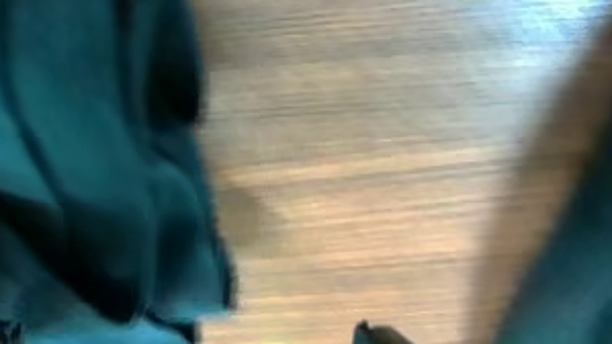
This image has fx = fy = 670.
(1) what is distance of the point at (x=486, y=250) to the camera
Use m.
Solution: 0.156 m.
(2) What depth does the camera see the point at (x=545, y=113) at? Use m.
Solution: 0.122 m.
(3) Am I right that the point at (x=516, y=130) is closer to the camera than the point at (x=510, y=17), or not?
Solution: No.
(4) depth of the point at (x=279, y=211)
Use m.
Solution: 0.139 m.
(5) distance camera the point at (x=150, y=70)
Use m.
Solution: 0.093 m.
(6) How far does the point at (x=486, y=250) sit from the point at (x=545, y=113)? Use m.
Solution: 0.044 m.
